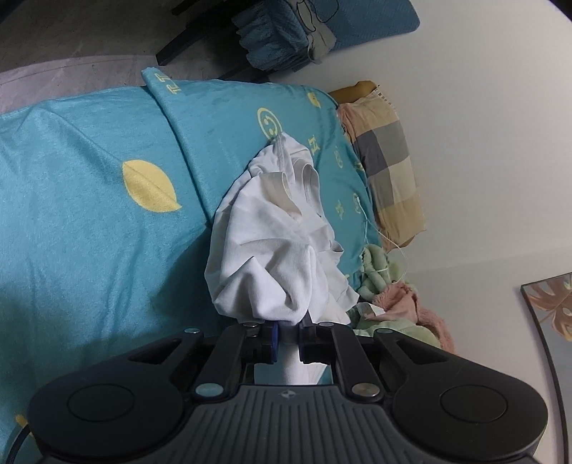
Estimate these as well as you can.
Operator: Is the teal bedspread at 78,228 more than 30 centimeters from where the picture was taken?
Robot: Nope.
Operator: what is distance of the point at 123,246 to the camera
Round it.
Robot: Roughly 17 centimeters.
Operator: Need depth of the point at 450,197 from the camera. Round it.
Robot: Roughly 122 centimeters.
